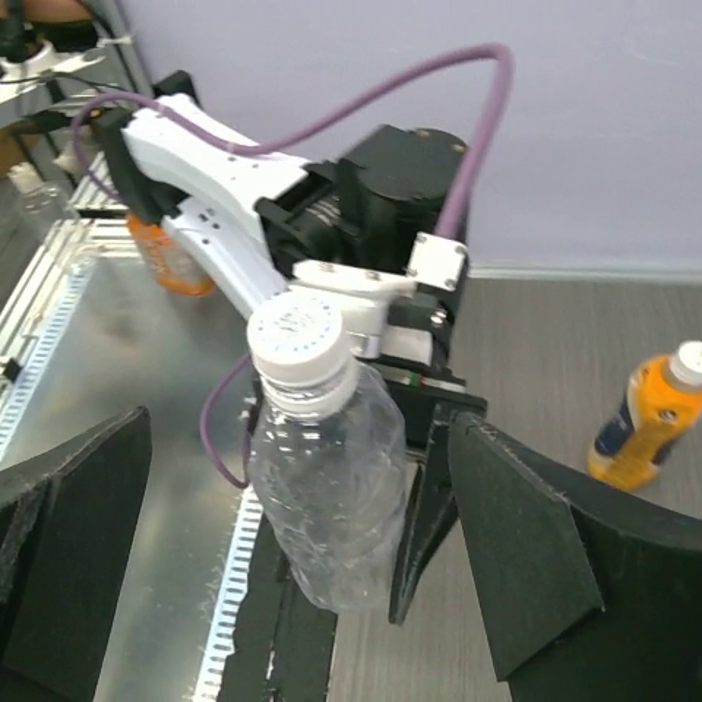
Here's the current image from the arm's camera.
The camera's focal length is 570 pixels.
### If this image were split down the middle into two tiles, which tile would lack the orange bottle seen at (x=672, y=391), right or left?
Left.

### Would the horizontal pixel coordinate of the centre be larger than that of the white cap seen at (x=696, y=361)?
No.

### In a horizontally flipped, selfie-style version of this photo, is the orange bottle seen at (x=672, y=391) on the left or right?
Left.

